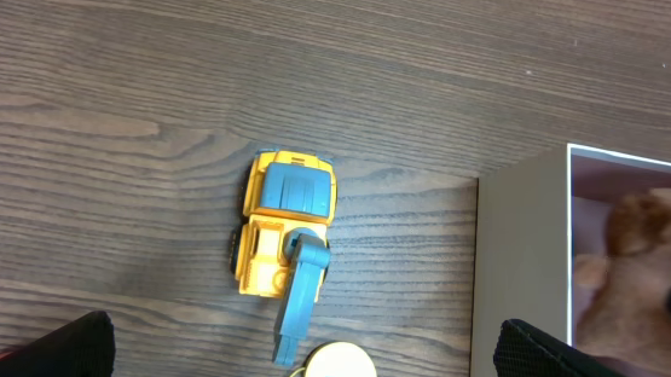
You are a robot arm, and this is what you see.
For the TCP to aim directly at the brown plush, the required in-plane correction is 180 millimeters to the right and 92 millimeters down.
Along where the gripper points, the separation between its tips and the brown plush is 90 millimeters.
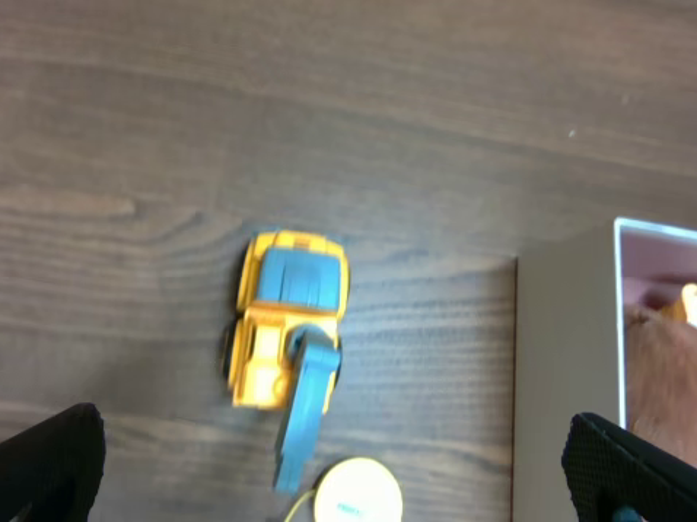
Along where the gripper points, the separation between its tips and the brown plush is 102 millimeters.
